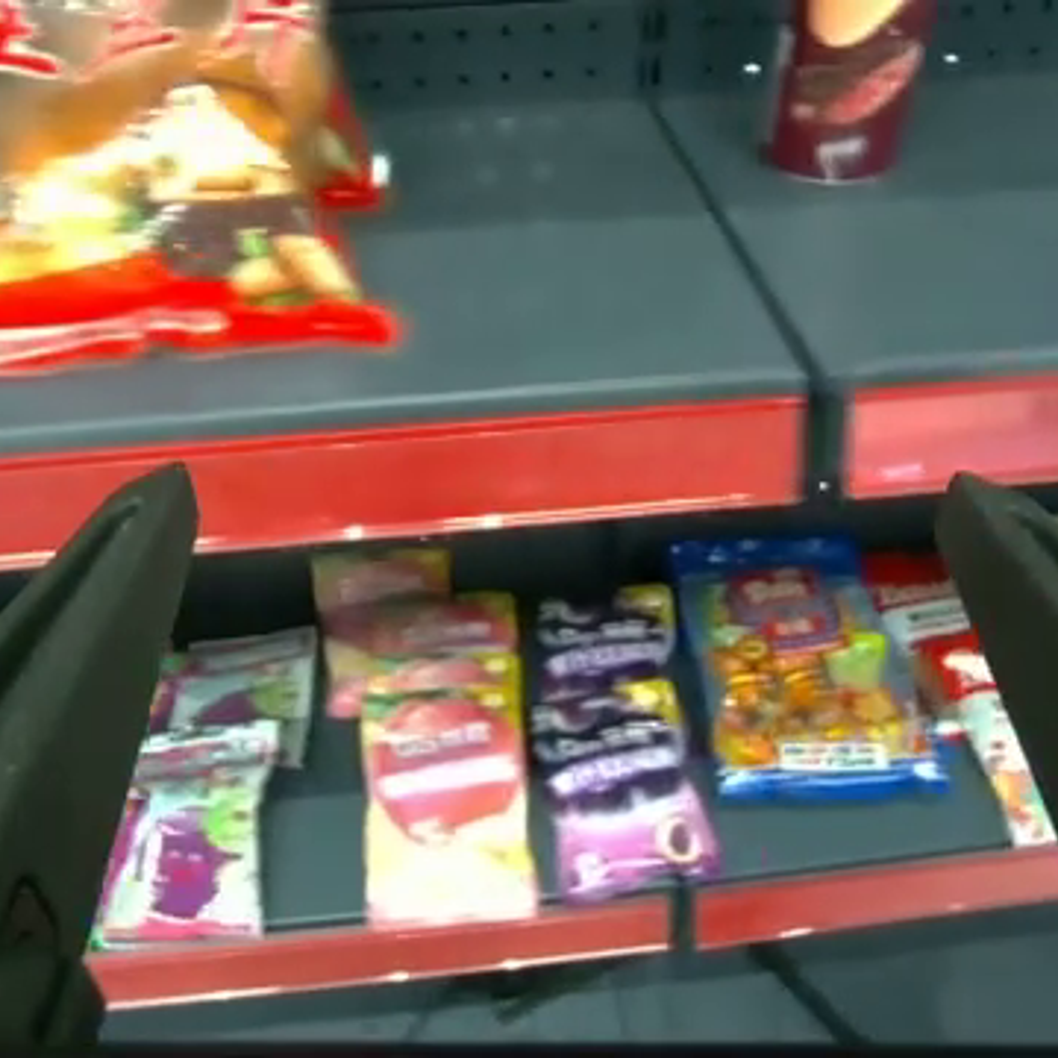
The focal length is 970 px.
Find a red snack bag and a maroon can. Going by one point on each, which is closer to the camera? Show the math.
Red snack bag: pixel (136, 192), depth ≈ 35.4 cm
Maroon can: pixel (850, 86), depth ≈ 44.1 cm
Comparison: 35.4 < 44.1
Answer: red snack bag
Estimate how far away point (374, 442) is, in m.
0.340
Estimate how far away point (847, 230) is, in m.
0.437
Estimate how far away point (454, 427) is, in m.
0.341
